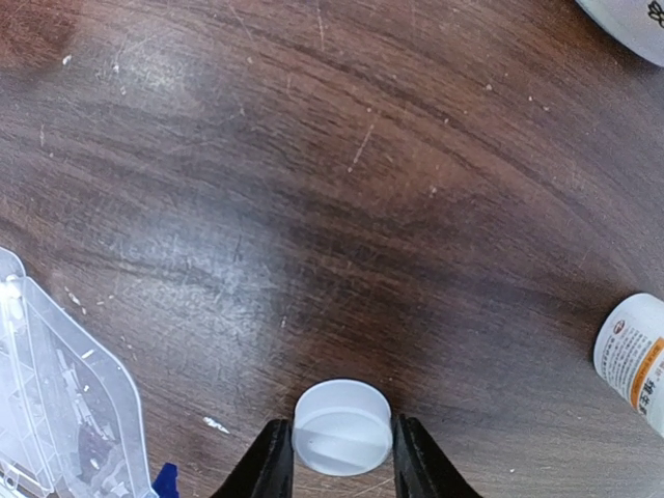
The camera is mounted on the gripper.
Estimate how far the surface at (298, 388) lies from the surface at (126, 390) in the physical scene. Give it in cm.
6.2 cm

I want to know how far the surface at (125, 294) is from the camera. Give it in cm.
9.0 cm

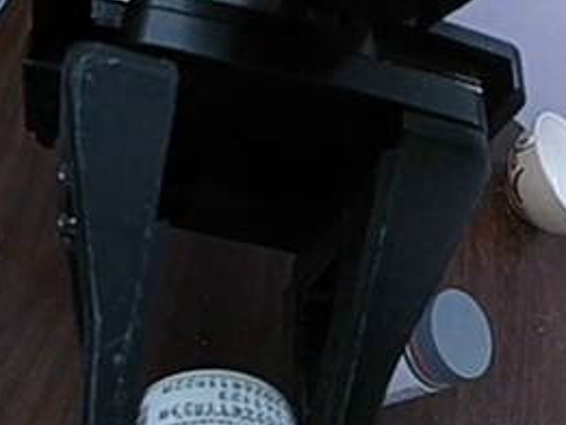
Estimate how far the surface at (348, 397) lies from the surface at (135, 9) in the physical scene. Give it in cm.
7.8 cm

I want to know how far the surface at (135, 9) is from the camera. Give it in cm.
12.8 cm

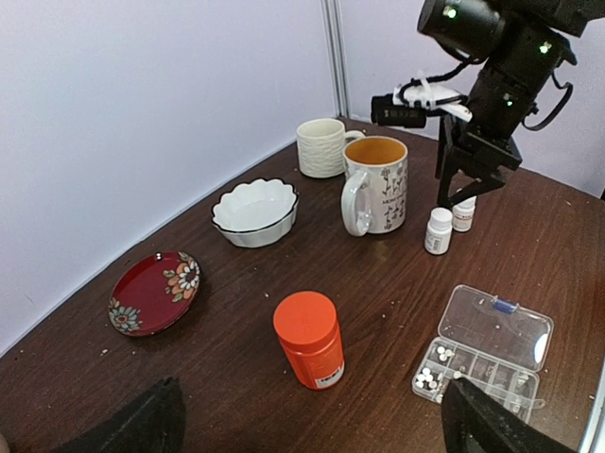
Estimate how far the surface at (341, 433) lies from the surface at (488, 307) in the physical scene. Give it in cm.
22.2 cm

I want to know how far the surface at (341, 433) is from the camera. Give it in cm.
26.6 cm

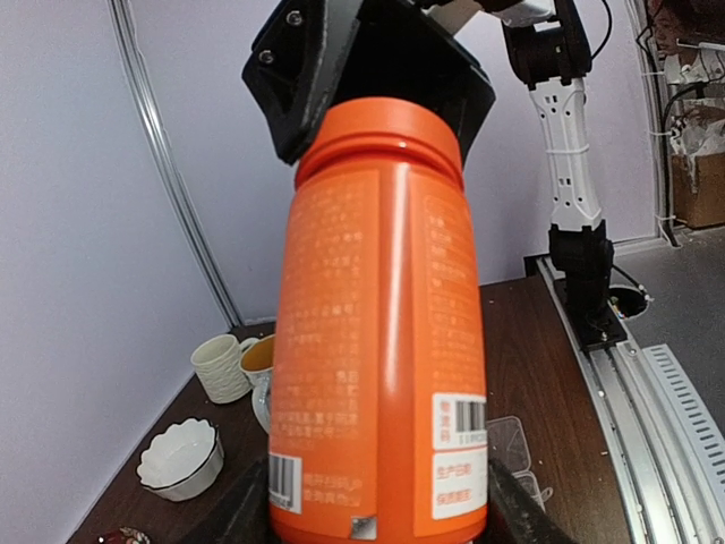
Estimate how far the surface at (165, 195) lies from the surface at (73, 498) in the physical scene. Give it in cm.
66.2 cm

I want to know how far the surface at (664, 65) is from the camera. Give it in cm.
47.1 cm

